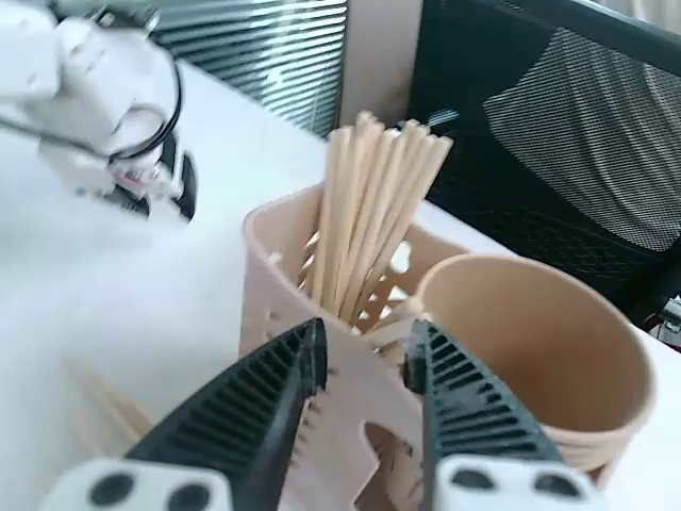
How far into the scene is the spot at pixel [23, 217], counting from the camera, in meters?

0.366 meters

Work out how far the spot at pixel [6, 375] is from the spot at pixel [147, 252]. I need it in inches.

4.9 inches

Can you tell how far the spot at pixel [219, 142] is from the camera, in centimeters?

50.1 centimeters

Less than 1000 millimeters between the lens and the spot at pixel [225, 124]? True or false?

true

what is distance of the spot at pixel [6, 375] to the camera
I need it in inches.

10.9 inches

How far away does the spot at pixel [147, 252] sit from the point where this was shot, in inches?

14.6 inches

